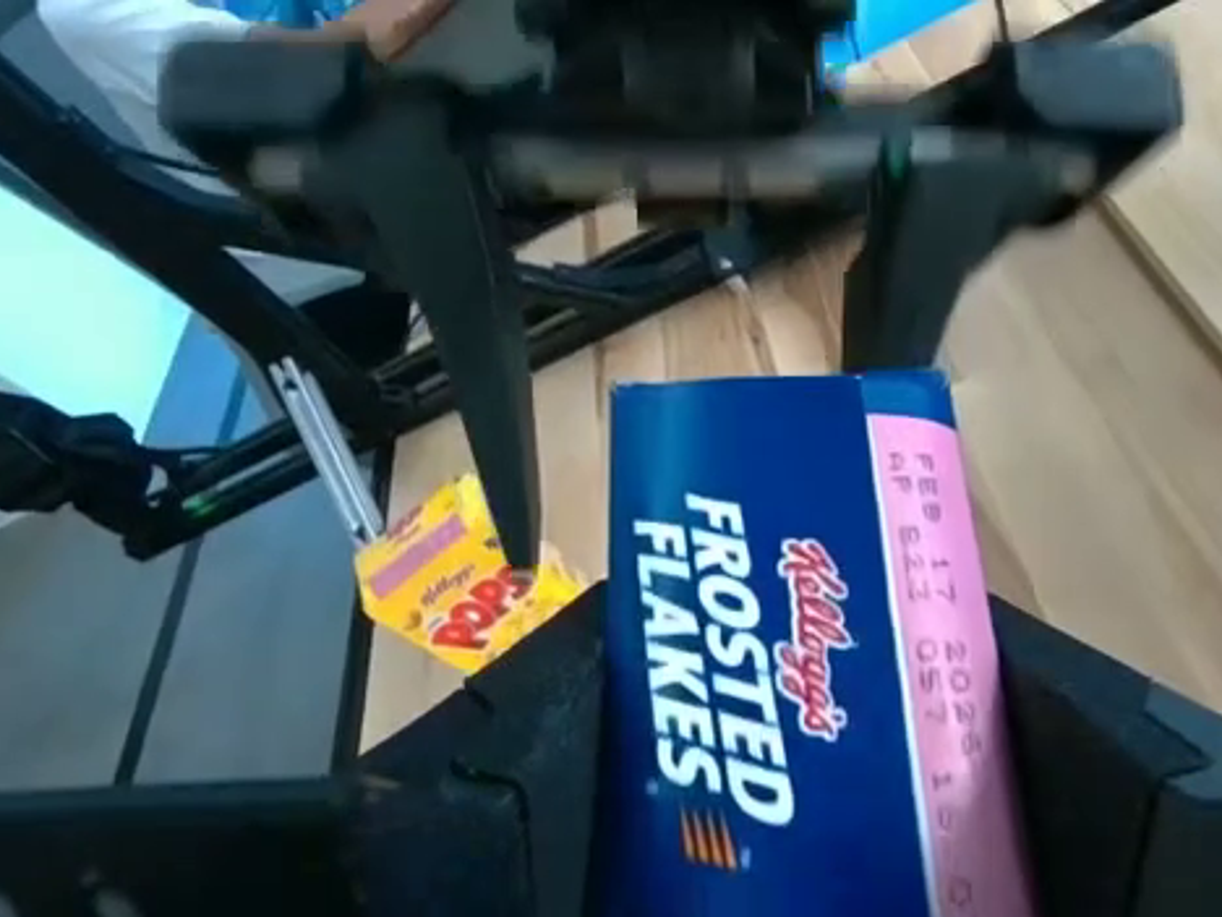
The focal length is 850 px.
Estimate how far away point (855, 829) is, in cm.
7.6
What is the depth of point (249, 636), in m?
2.055
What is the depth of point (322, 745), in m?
0.538
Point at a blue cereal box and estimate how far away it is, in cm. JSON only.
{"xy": [808, 811], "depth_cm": 7.7}
